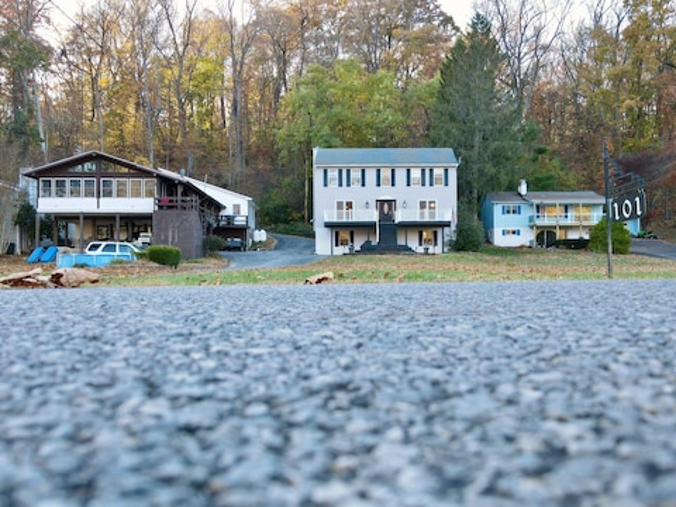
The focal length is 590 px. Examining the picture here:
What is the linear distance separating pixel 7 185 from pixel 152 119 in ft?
62.4

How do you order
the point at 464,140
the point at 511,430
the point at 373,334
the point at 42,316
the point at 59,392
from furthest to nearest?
the point at 464,140 → the point at 42,316 → the point at 373,334 → the point at 59,392 → the point at 511,430

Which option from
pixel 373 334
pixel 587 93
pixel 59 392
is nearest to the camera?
pixel 59 392

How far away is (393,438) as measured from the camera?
73.3 inches

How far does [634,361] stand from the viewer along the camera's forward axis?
113 inches

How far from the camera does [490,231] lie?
4598 centimetres

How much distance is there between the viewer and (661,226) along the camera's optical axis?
50938 millimetres

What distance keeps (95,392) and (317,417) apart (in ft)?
3.26

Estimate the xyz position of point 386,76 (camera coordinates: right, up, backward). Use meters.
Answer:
(3.66, 13.26, -44.14)

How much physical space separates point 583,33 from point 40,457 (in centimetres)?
5381

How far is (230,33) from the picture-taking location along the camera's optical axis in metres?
48.2

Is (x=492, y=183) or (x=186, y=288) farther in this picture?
(x=492, y=183)

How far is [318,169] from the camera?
3714 cm

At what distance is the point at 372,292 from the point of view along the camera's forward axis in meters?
8.91

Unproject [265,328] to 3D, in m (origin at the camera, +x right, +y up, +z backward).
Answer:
(-0.53, -0.55, -4.37)

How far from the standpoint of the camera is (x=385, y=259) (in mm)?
27560

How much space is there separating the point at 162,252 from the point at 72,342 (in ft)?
72.4

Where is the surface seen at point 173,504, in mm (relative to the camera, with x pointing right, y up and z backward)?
(-401, -615, -1460)

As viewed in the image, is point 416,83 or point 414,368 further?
point 416,83

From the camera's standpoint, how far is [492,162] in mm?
39904

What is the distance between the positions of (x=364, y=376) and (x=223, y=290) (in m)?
7.68

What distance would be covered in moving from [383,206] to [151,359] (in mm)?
34648

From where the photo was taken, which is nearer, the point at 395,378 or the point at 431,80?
the point at 395,378
